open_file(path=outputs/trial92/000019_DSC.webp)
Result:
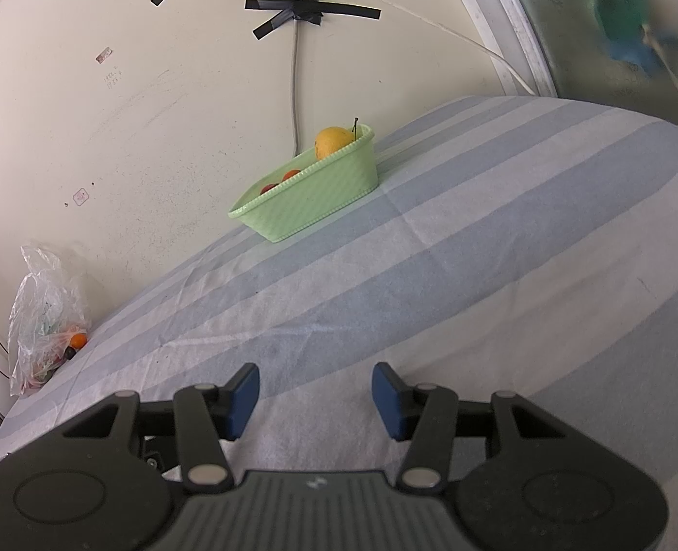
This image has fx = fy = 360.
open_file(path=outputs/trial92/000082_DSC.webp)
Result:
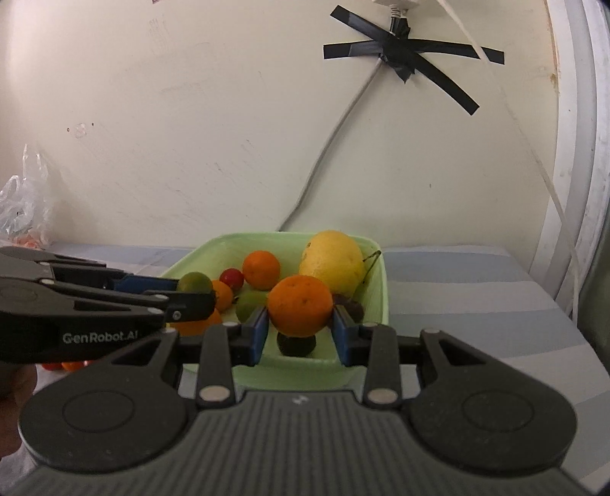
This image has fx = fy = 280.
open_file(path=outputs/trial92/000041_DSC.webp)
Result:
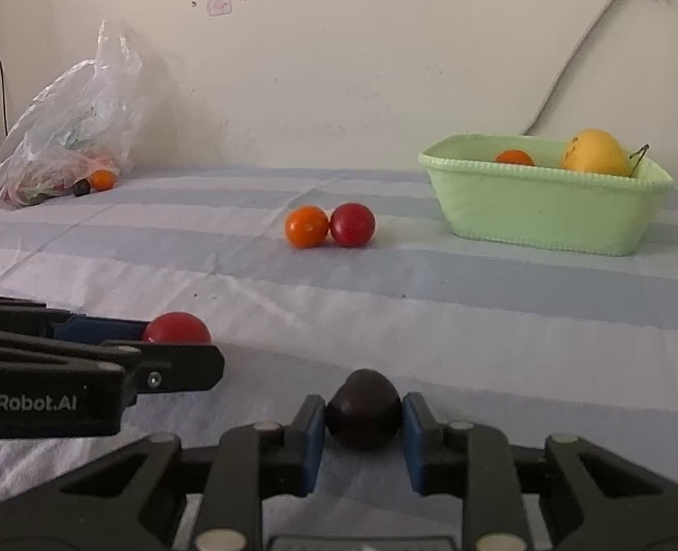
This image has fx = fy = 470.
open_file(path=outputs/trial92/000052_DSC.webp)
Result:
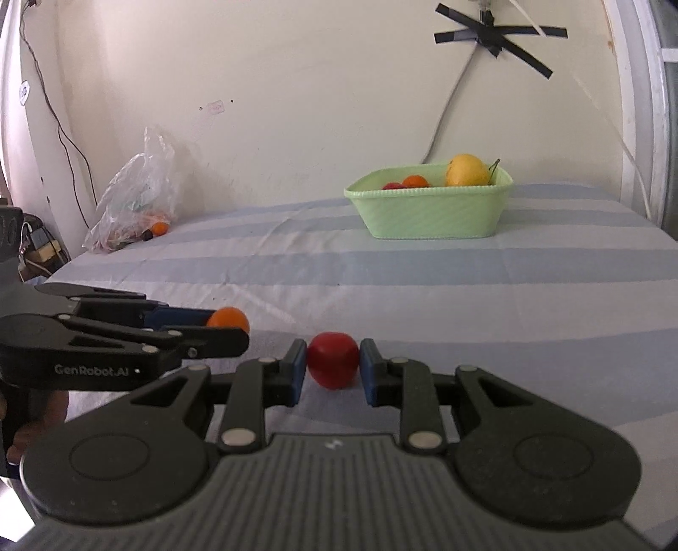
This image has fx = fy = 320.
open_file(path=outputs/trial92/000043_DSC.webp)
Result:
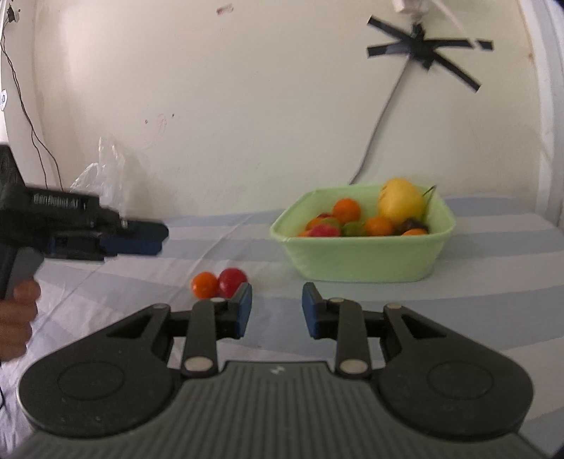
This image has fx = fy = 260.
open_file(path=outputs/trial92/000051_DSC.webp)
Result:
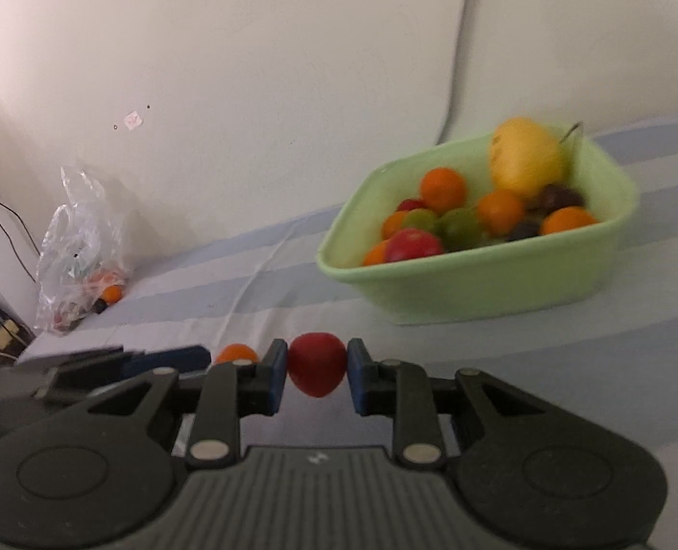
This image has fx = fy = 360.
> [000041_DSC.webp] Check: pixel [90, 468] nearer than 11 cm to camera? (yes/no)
Yes
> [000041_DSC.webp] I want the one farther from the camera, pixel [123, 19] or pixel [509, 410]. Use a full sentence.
For pixel [123, 19] versus pixel [509, 410], the deeper object is pixel [123, 19].
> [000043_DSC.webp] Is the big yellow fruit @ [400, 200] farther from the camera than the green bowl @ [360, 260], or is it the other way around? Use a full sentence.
Of the big yellow fruit @ [400, 200] and the green bowl @ [360, 260], the more remote from the camera is the big yellow fruit.
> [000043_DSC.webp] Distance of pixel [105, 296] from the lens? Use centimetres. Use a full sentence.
From the lens, pixel [105, 296] is about 28.7 cm away.
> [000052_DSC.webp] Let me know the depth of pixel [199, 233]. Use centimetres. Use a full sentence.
The range from the camera to pixel [199, 233] is 50.0 cm.
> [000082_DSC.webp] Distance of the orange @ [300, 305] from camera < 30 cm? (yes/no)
Yes
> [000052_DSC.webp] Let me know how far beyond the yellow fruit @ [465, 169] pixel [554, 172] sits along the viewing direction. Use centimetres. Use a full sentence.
The depth of pixel [554, 172] exceeds that of the yellow fruit @ [465, 169] by 8.3 cm.
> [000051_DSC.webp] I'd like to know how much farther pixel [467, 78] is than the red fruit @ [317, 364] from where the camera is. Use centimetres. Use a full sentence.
The front-to-back separation from the red fruit @ [317, 364] back to pixel [467, 78] is 16.9 cm.
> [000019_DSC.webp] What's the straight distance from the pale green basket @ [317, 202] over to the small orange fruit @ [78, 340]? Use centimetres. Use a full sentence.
The actual distance between the pale green basket @ [317, 202] and the small orange fruit @ [78, 340] is close to 52.8 cm.
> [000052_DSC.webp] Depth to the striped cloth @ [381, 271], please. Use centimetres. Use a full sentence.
In camera coordinates, the striped cloth @ [381, 271] has a depth of 26.2 cm.
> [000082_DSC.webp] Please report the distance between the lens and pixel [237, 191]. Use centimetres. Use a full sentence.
From where the picture was taken, pixel [237, 191] is about 36.5 cm away.
